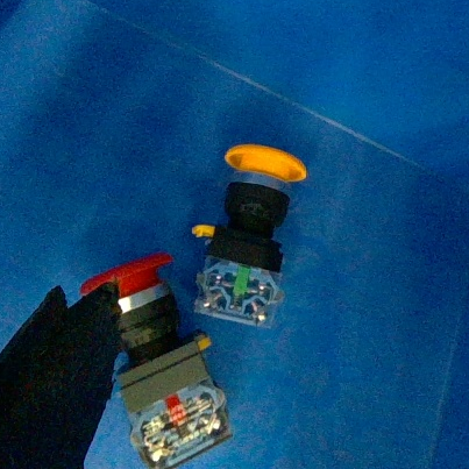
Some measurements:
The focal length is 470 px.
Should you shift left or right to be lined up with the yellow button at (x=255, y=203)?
left
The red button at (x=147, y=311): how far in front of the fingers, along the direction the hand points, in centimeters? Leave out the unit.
6.1
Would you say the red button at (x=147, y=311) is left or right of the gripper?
left
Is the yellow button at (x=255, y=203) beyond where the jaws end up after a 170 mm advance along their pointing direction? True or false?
False
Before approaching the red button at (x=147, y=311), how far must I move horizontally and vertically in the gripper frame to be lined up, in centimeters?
left 6.1; down 6.3
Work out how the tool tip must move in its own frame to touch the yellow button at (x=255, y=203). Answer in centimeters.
left 1.9; down 3.8; forward 10.4
